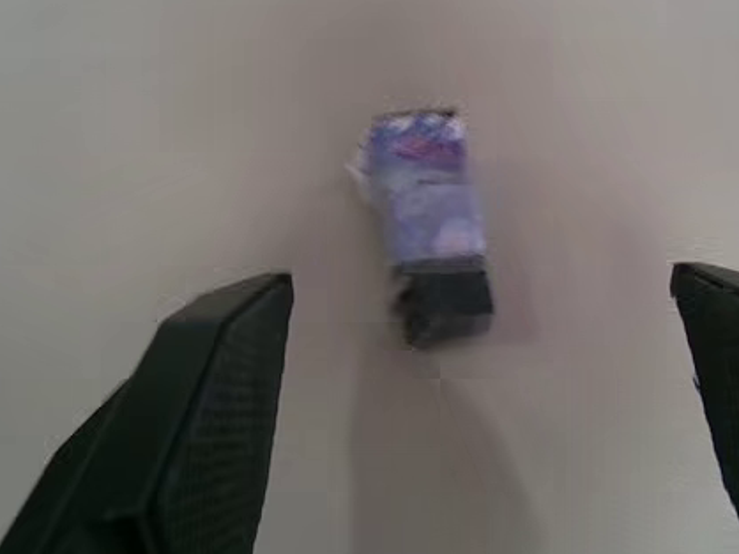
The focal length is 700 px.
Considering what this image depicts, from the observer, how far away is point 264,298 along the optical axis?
3.52 inches

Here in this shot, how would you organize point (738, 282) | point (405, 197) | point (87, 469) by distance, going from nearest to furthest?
1. point (87, 469)
2. point (738, 282)
3. point (405, 197)

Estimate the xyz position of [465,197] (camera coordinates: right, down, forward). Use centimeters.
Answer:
(1.7, -1.4, 11.8)

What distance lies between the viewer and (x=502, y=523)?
108 mm

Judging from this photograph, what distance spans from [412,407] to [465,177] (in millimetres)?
40

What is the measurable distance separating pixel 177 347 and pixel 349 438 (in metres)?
0.05

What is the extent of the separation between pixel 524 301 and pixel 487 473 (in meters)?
0.03

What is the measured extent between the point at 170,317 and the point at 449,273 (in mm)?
49

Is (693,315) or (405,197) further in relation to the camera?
(405,197)

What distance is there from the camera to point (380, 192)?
12.1 cm

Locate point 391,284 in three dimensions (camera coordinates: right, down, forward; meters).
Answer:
(0.004, 0.001, 0.129)

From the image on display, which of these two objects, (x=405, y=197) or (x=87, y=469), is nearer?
(x=87, y=469)

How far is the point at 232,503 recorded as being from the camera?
0.245 feet

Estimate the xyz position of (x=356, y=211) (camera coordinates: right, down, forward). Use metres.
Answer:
(-0.002, -0.013, 0.136)

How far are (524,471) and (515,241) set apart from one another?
43 mm

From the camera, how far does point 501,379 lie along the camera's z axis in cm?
12.0

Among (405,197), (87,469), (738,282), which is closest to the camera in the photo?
(87,469)

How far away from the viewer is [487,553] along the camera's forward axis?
0.11 m

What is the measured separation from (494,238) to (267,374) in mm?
59

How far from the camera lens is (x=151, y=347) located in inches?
2.91

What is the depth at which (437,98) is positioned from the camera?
0.14 m

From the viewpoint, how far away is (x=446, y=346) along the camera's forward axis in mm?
123
